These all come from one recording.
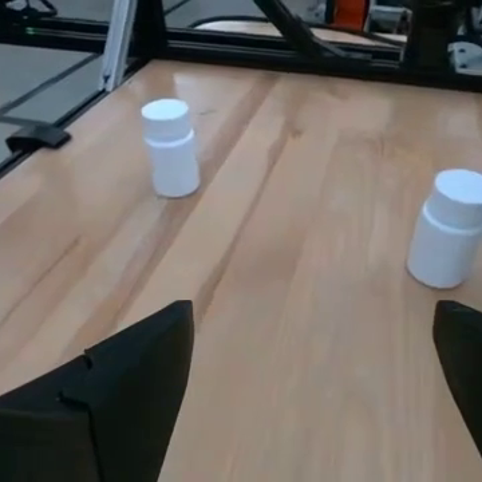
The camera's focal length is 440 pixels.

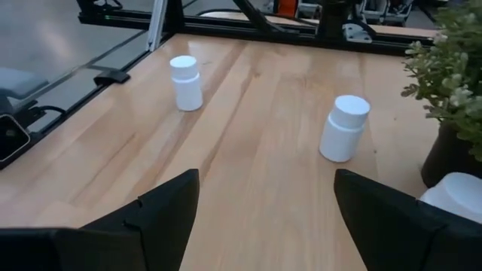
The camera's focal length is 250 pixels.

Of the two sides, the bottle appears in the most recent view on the right.
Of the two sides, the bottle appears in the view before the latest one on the right.
